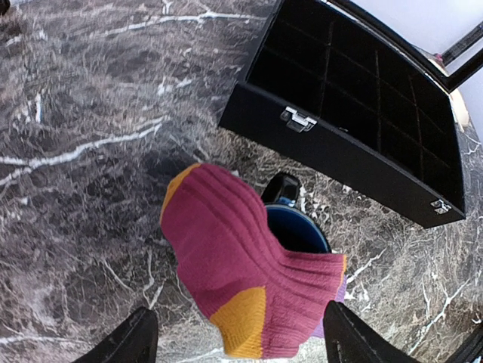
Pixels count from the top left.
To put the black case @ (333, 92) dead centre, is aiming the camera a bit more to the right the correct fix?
Yes
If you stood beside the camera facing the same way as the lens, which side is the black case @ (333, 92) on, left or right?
Right
